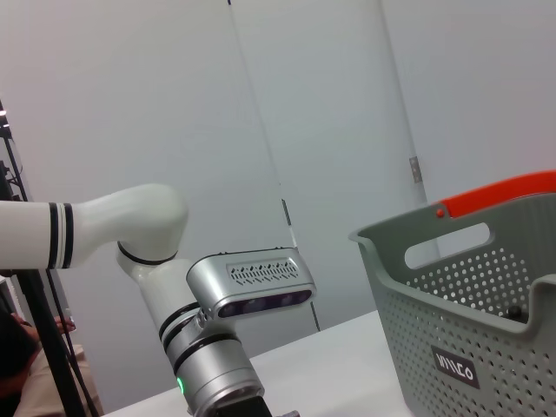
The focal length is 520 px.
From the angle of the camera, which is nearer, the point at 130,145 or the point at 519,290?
the point at 519,290

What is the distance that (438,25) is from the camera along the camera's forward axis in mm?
783

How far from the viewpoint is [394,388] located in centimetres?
62.8

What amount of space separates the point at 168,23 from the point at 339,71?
304 mm

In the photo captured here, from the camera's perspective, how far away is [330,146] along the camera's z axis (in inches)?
37.16

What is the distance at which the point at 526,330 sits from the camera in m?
0.32

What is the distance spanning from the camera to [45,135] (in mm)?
899

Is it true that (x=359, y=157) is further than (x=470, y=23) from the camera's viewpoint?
Yes

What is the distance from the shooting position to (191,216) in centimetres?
93.4

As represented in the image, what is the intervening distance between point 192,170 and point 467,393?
0.64 metres

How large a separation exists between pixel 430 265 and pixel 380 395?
0.17 meters

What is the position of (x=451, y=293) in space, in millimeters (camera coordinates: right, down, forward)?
(192, 95, 605)

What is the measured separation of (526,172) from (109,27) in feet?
2.26

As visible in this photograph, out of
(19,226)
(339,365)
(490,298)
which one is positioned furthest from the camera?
(339,365)

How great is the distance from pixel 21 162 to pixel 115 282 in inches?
10.20

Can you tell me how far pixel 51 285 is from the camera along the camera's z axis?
1199 mm

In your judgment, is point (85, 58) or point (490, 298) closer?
point (490, 298)

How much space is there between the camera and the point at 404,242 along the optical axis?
588 mm

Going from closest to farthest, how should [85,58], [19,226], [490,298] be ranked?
1. [19,226]
2. [490,298]
3. [85,58]

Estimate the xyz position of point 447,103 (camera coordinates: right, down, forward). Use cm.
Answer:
(25.1, -16.2, 80.8)

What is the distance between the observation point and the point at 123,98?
904 mm

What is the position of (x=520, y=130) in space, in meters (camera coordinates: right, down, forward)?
(0.304, -0.102, 0.681)

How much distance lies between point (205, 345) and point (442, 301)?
20.4cm
